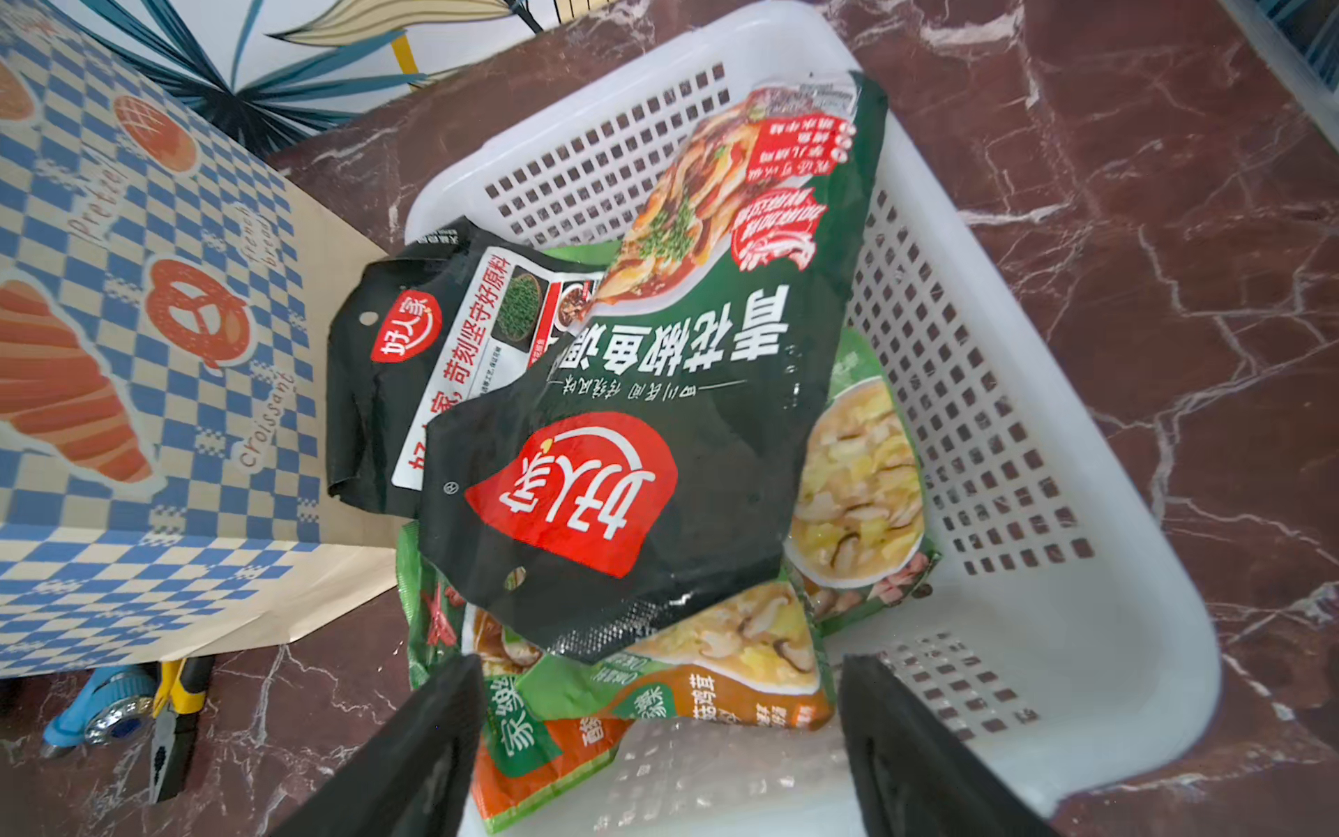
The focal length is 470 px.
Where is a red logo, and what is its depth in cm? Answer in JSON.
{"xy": [583, 492], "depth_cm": 17.2}
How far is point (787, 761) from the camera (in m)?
0.18
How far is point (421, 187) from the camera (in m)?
0.47
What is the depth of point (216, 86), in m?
0.53
